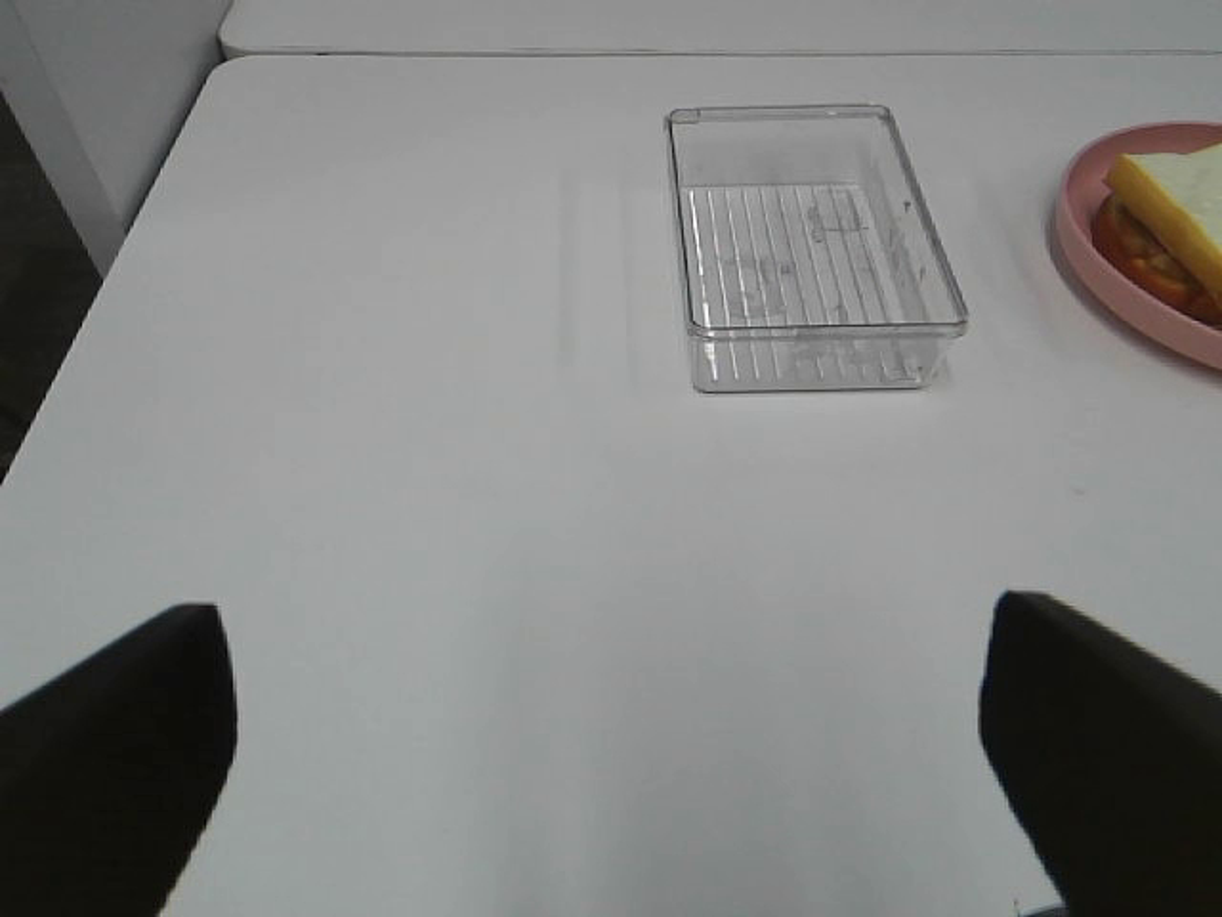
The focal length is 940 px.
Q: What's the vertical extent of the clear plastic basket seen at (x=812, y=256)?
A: 1.9 inches
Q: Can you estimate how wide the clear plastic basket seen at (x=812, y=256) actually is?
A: 5.6 inches
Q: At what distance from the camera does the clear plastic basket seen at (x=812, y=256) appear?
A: 21.7 inches
